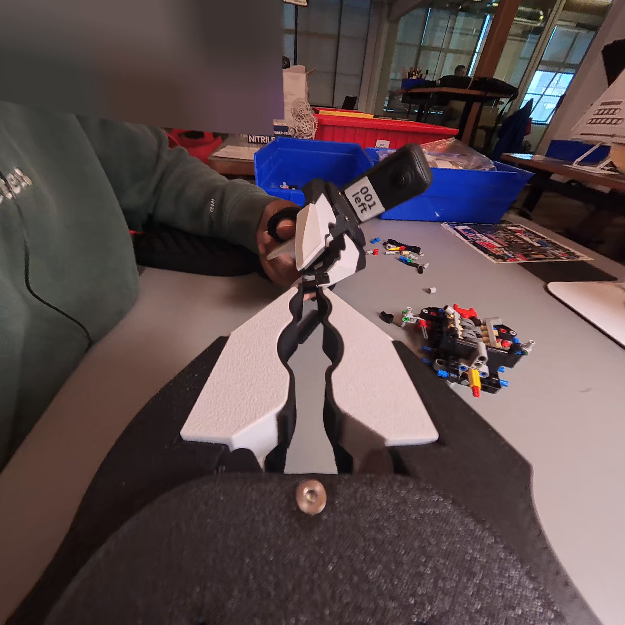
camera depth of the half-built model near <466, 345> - 21.3 cm
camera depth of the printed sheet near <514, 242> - 50.0 cm
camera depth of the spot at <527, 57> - 437.0 cm
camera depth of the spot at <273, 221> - 23.0 cm
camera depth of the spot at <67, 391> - 19.9 cm
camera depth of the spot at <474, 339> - 23.3 cm
